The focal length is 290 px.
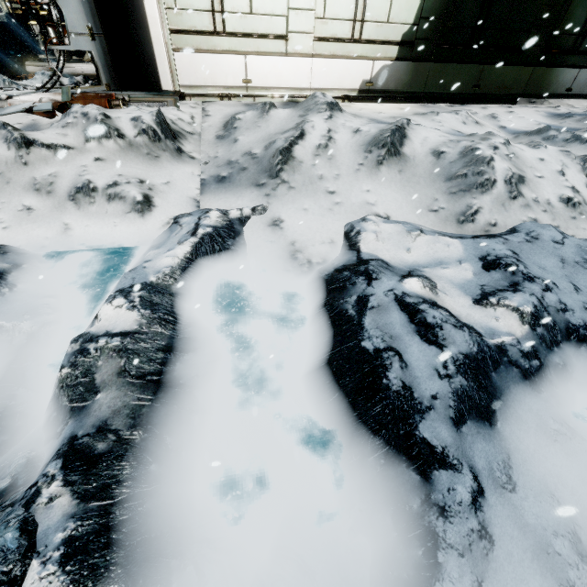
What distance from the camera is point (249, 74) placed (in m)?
8.01

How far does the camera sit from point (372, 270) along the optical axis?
146 inches

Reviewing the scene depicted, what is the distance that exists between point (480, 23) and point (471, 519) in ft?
38.5

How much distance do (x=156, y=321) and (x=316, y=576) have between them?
2510 millimetres

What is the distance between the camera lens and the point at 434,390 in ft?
8.29

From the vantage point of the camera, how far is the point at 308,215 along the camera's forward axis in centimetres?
505

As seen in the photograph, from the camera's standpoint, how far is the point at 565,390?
3014 mm

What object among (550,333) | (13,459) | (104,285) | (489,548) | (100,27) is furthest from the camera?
(100,27)

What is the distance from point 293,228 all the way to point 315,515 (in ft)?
12.4

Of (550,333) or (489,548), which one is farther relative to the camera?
(550,333)

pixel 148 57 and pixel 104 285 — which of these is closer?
pixel 104 285

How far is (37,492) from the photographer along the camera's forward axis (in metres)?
1.96

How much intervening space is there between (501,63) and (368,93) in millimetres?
4249

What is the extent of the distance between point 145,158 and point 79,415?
16.1 feet

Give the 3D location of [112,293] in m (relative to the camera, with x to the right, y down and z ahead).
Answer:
(-2.10, 0.01, 3.39)

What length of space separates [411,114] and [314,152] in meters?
4.34

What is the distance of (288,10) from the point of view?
731 centimetres

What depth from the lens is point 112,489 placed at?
207 centimetres

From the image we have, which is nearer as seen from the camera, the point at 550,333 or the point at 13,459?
the point at 13,459

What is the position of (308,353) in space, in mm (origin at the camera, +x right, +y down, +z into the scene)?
(168, 667, 3258)

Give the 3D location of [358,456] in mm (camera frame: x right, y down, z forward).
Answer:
(537, 1352, 2438)

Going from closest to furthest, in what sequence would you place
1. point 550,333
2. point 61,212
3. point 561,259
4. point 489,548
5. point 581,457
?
point 489,548, point 581,457, point 550,333, point 561,259, point 61,212

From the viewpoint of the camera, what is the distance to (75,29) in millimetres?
6609
